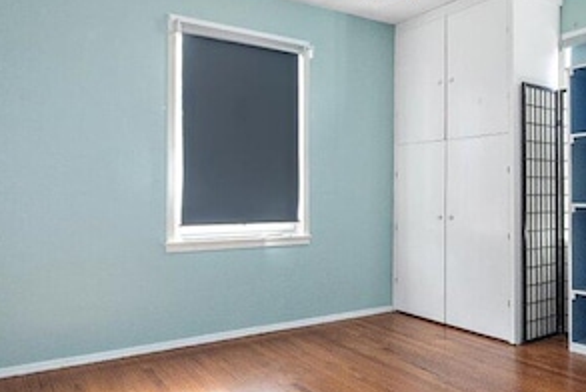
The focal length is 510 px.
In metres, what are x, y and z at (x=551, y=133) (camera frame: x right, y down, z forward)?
(2.06, -0.50, 3.93)

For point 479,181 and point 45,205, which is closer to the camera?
point 45,205

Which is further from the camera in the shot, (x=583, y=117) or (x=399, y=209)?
(x=399, y=209)

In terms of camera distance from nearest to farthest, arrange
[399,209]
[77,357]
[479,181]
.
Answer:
1. [77,357]
2. [479,181]
3. [399,209]

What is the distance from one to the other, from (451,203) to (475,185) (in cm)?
29

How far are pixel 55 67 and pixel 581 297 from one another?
398cm

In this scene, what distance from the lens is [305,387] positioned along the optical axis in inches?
115

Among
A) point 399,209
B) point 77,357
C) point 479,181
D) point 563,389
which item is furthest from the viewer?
point 399,209

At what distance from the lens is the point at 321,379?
3.05 metres

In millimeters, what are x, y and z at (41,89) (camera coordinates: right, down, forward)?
(-1565, -671, 3222)

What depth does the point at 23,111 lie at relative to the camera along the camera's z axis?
3176 mm

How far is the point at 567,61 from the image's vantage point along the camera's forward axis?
3.98 m

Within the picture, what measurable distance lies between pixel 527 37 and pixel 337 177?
1860 mm

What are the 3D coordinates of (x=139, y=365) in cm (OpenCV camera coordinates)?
(-99, 110, 334)

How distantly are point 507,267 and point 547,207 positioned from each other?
0.61 metres

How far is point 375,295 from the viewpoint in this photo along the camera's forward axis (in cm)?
466

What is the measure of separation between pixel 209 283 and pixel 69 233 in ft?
3.42

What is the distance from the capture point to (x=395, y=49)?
4770 millimetres

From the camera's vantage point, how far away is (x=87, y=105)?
11.0 ft

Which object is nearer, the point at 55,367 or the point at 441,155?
the point at 55,367

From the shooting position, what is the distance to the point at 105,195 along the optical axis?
343 cm

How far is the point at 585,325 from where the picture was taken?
369 cm

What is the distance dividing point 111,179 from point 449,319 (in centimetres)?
288
